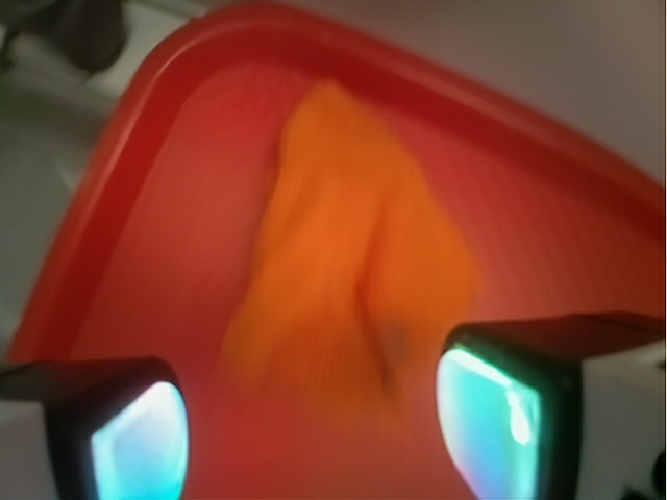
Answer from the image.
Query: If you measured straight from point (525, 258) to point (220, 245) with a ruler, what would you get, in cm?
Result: 12.5 cm
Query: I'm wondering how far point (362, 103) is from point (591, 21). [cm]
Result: 12.5 cm
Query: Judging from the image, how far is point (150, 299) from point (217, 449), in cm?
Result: 6.5 cm
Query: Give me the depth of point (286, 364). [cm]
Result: 13.5 cm
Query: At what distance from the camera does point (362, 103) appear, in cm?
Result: 14.2 cm
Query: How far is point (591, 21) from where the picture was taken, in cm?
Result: 14.6 cm
